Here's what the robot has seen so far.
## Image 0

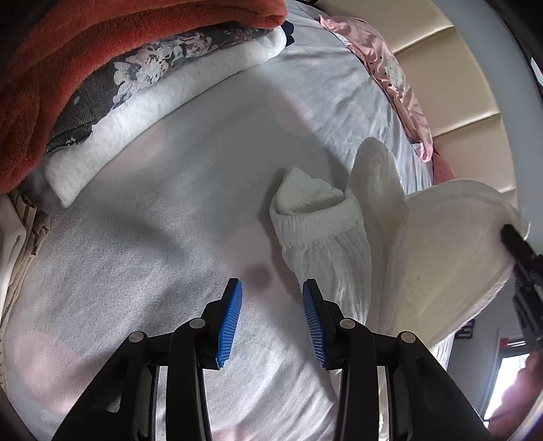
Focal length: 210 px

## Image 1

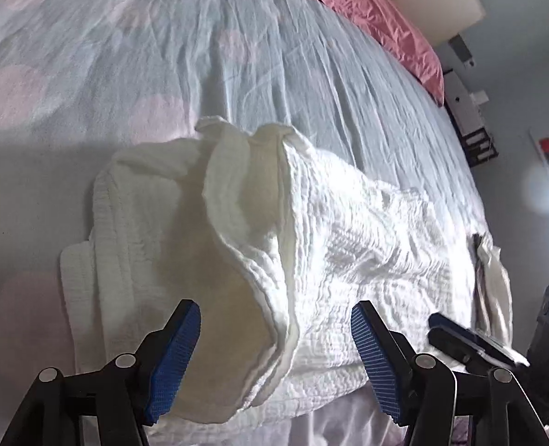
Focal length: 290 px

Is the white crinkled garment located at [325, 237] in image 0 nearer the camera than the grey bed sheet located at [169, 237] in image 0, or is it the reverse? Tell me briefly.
It looks like the grey bed sheet is nearer.

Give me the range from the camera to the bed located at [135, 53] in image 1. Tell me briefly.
Approximately 219 mm.

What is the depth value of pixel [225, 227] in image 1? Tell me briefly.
134 mm or so.

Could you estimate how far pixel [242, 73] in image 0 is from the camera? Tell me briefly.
Estimated at 178 mm.

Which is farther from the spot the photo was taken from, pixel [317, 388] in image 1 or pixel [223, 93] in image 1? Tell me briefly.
Pixel [223, 93] in image 1, by depth.

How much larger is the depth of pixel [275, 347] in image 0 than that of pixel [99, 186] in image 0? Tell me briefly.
About 47 mm.

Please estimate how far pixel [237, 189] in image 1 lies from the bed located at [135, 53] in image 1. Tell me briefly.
About 201 mm.

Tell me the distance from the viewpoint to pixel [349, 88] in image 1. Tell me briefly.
Maybe 455 mm.

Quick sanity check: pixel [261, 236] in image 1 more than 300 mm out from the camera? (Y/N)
N.

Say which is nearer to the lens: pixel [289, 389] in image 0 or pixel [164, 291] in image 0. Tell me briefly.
Looks like pixel [164, 291] in image 0.

